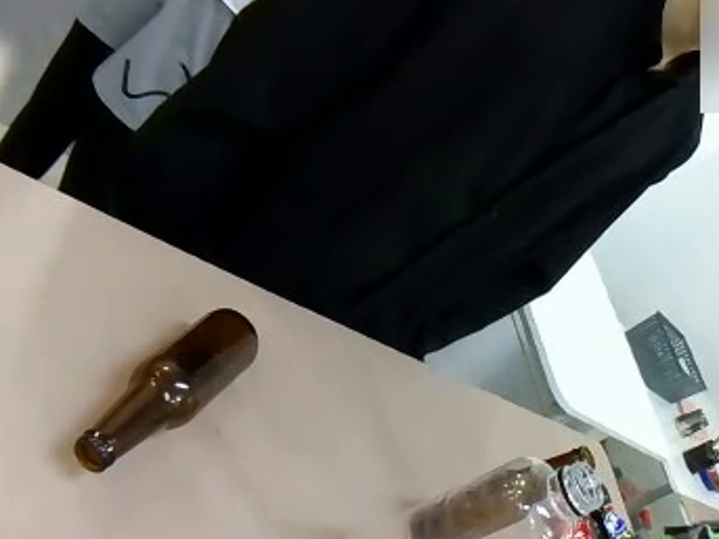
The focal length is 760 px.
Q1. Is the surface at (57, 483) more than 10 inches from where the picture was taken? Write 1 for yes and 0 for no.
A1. 1

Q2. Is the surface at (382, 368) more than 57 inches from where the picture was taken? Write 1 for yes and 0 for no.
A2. 0

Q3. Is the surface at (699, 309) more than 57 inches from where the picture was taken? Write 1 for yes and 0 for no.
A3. 1

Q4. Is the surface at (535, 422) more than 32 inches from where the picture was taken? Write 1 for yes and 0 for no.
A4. 1

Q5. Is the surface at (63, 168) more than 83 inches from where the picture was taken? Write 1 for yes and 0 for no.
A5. 0

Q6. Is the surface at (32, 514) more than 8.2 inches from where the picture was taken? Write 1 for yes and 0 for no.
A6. 1

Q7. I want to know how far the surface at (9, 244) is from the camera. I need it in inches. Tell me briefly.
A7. Depth: 20.2 inches.

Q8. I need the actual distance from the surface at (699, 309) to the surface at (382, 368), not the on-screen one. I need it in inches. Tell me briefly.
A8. About 104.4 inches, straight-line.

